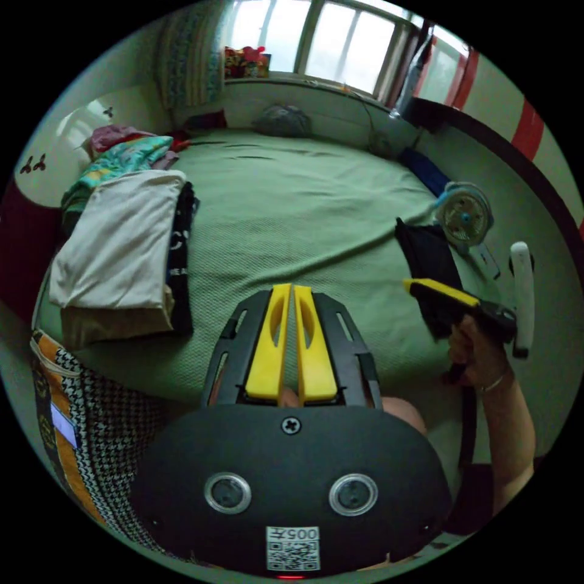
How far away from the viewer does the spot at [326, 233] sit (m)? About 0.557m
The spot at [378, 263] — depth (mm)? About 536mm
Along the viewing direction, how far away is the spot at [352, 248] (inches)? About 21.0in
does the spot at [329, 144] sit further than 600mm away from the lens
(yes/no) Yes
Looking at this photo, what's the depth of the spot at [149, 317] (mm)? About 283mm
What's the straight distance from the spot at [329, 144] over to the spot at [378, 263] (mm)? About 1377mm
